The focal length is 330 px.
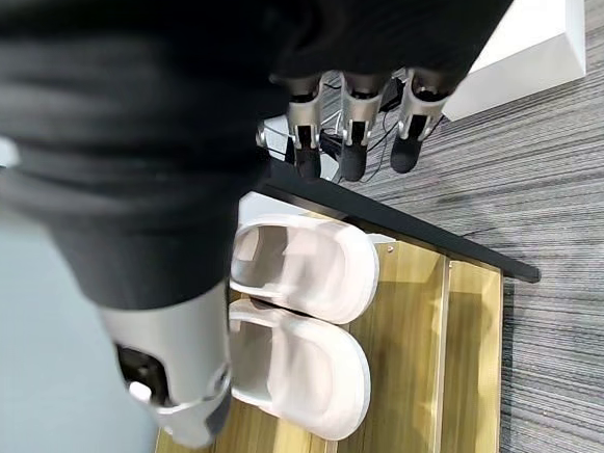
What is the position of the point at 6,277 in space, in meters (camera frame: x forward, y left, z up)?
(0.306, 0.289, -0.050)

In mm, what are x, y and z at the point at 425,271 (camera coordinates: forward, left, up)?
(432, -164, -61)

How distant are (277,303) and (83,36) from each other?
0.312 meters

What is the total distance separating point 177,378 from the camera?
0.197ft

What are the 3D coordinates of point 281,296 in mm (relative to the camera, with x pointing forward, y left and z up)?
(328, 21, -72)

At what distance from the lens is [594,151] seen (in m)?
0.563

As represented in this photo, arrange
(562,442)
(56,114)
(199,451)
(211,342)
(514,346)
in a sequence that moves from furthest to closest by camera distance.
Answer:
(514,346) → (562,442) → (199,451) → (211,342) → (56,114)

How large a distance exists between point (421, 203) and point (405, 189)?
62mm

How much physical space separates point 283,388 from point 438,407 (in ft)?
0.683

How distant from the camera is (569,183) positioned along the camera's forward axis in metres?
0.579

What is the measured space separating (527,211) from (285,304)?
53.4 centimetres

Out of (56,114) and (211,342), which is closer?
(56,114)

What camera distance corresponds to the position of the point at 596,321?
1.661ft

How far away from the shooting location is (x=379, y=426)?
1.381 feet

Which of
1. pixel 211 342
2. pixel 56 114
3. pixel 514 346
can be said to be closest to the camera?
pixel 56 114

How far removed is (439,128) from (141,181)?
2.823 ft

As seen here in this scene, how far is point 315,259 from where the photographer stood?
12.29 inches

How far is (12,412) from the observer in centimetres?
29.9

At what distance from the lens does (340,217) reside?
0.291 m

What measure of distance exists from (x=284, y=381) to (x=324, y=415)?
67 mm

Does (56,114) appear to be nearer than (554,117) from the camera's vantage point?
Yes

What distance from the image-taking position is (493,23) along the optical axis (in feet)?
0.228
